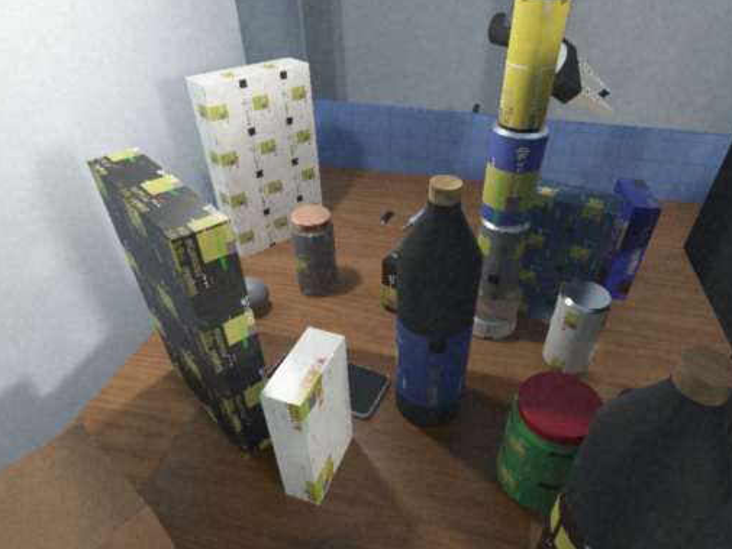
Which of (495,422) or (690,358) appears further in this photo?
(495,422)

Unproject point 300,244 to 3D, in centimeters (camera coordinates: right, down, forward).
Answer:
(-9.8, -4.6, 73.8)

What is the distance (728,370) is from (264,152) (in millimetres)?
739

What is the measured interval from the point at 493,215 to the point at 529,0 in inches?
9.15

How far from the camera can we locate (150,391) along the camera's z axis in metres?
0.650

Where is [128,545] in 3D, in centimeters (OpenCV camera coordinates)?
(-21.1, 24.2, 43.0)

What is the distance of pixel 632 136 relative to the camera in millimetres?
987

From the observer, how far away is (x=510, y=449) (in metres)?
0.469

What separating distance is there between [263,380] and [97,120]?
1.683 feet

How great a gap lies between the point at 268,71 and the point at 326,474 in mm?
606

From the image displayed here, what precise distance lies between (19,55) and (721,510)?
97.4 cm

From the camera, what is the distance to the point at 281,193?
891 mm

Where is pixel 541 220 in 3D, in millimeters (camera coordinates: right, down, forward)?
(245, -74, 647)

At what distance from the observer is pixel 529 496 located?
474mm

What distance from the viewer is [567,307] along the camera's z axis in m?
0.588

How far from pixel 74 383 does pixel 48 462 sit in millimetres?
335

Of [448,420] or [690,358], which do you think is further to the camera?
[448,420]

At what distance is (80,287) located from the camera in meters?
0.762

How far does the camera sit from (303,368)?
1.448ft

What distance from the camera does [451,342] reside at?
0.494m
